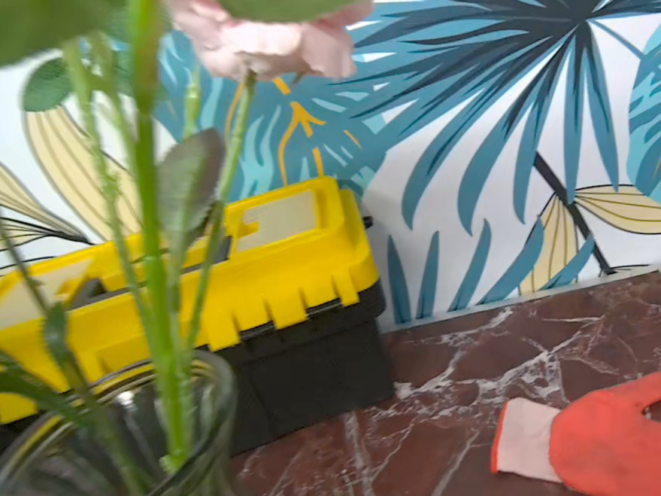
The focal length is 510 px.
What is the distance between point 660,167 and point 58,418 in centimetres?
57.5

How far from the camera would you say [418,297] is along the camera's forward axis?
624mm

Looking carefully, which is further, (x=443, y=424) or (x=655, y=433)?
(x=443, y=424)

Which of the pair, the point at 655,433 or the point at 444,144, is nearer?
the point at 655,433

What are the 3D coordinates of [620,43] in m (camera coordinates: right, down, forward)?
(0.298, -0.199, 0.472)

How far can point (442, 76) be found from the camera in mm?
517

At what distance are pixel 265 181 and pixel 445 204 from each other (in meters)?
0.202

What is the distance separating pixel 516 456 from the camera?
0.389 m

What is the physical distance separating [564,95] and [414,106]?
0.161 meters

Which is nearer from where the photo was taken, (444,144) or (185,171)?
(185,171)

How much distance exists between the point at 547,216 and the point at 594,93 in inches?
5.41

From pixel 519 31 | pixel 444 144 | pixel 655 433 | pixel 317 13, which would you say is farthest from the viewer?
pixel 444 144

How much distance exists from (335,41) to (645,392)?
0.379 m

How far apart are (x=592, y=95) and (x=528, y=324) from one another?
0.797 feet

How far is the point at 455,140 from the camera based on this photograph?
0.541m

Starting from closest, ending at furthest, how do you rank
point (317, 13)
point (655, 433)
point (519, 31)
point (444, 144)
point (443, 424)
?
point (317, 13) → point (655, 433) → point (443, 424) → point (519, 31) → point (444, 144)

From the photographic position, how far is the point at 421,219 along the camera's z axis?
1.911ft

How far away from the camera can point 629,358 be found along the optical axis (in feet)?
1.426

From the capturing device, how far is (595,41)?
476mm

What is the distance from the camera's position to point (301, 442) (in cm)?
50.3

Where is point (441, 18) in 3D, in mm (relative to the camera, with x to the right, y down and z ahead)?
(113, -214, 495)

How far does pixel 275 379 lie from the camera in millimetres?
473

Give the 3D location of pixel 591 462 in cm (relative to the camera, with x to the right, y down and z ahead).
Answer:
(20.0, 15.5, 35.5)
